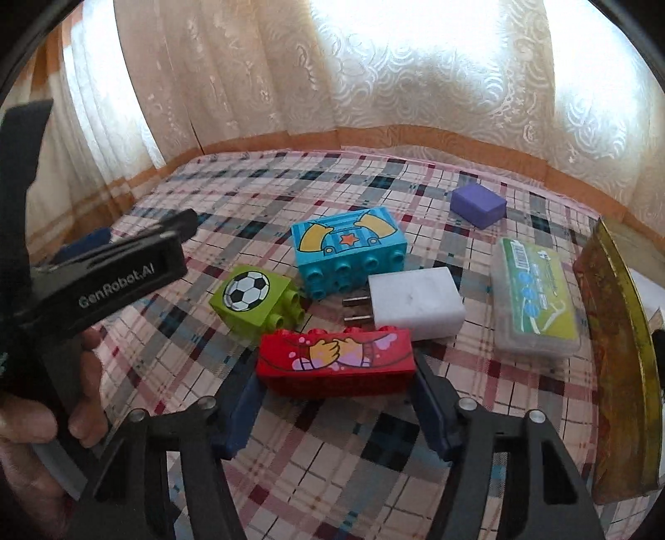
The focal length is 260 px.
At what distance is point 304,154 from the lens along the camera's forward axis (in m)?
0.32

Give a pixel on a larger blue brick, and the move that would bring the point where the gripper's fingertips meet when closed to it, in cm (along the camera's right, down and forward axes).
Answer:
(348,253), offset (0.6, -5.4, 0.7)

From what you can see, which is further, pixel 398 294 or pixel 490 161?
pixel 490 161

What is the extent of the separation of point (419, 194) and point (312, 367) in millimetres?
194

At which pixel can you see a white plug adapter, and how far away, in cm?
[417,303], 12.1 cm

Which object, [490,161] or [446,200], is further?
[490,161]

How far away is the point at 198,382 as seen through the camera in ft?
0.42

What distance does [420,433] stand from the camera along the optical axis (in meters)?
0.10

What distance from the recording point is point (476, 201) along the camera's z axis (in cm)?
17.8

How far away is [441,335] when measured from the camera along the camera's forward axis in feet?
0.41

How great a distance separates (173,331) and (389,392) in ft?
0.49

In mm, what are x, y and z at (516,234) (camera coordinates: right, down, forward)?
(154, -44, 174)

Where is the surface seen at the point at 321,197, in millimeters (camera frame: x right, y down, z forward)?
(-13, -86, 237)

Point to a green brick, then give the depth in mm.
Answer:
(255, 300), 122 mm

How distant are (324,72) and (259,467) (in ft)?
1.21

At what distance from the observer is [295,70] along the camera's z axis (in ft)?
0.78

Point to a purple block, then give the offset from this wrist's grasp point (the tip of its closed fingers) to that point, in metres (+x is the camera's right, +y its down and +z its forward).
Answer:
(477, 205), offset (0.113, -0.101, 0.046)

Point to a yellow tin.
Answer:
(619,366)

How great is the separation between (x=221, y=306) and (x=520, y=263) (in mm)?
170

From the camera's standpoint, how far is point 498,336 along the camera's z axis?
113 millimetres

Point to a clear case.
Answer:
(536,300)

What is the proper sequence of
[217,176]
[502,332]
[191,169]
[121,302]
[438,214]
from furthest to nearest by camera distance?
[191,169] > [217,176] > [438,214] > [502,332] > [121,302]

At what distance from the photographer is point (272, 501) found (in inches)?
3.30
